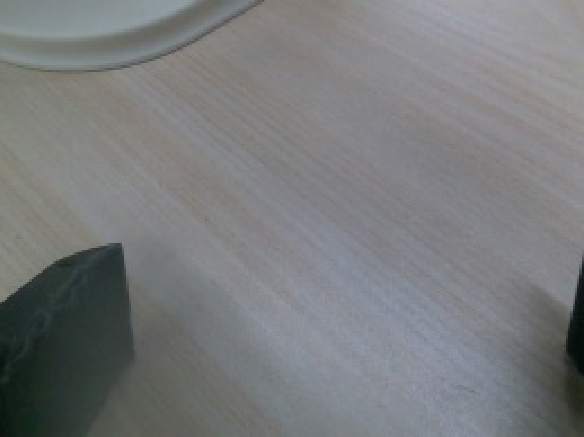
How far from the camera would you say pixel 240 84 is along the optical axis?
0.14 meters

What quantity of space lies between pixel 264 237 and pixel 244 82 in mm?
50

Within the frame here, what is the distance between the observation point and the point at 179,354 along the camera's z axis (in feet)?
0.33

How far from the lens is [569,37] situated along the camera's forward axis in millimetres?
152

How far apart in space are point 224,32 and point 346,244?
0.254 feet

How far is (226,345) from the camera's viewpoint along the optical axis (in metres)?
0.10

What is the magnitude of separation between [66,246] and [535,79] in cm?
13.5

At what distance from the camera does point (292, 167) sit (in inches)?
4.91

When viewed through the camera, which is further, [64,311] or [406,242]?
[406,242]

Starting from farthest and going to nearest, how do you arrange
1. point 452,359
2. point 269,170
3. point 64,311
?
point 269,170 > point 452,359 > point 64,311

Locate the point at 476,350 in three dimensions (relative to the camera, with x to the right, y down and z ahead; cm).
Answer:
(3.9, 2.8, 10.1)

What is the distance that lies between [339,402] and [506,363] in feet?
0.12

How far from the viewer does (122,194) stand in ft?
0.39

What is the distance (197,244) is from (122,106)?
0.159 feet

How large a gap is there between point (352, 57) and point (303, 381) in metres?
0.10

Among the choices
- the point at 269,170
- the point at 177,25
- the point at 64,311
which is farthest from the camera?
the point at 177,25

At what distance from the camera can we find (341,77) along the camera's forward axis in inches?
5.58

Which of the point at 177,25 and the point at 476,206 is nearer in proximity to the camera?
the point at 476,206

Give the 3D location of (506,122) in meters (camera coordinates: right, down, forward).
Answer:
(0.059, -0.026, 0.134)

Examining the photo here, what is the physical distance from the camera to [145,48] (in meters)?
0.14

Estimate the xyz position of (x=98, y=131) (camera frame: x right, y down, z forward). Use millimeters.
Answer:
(-51, -23, 130)

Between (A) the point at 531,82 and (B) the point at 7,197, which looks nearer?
(B) the point at 7,197

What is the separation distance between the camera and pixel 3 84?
0.455 feet
